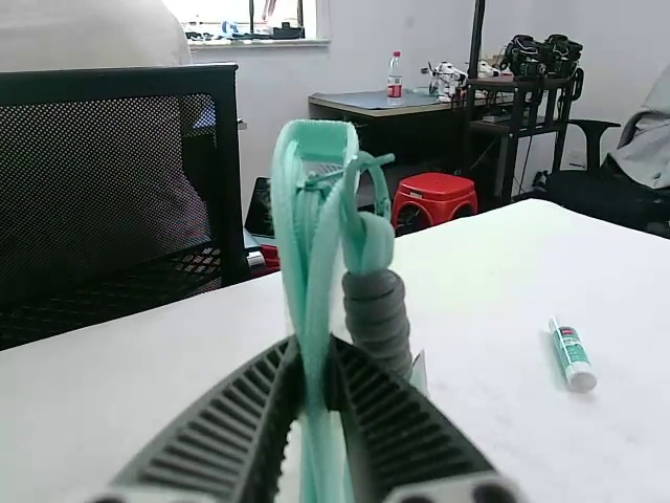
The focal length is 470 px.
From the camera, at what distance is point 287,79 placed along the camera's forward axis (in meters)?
2.64

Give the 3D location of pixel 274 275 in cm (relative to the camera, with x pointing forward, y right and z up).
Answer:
(52.3, -6.8, -2.8)

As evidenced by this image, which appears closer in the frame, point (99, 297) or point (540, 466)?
point (540, 466)

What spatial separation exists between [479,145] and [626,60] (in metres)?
0.99

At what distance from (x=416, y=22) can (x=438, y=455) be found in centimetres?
315.9

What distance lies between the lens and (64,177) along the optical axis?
0.61 metres

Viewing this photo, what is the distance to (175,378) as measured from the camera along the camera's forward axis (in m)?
0.38

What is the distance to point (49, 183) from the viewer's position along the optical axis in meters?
0.60

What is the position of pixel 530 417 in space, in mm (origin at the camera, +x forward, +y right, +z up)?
(312, 128, -110)

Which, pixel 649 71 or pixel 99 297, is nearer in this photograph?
pixel 99 297

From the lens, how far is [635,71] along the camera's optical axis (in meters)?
2.58

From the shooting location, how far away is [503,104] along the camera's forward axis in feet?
7.91

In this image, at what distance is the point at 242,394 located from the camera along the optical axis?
0.10m

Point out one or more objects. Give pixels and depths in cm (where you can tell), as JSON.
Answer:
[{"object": "green cap", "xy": [573, 357], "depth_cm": 34.5}, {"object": "pouch", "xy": [315, 241]}]

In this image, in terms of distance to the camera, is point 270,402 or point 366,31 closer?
point 270,402

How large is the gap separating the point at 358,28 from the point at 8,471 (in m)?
2.82

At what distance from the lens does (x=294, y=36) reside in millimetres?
2632

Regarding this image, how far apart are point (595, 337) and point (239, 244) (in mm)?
553
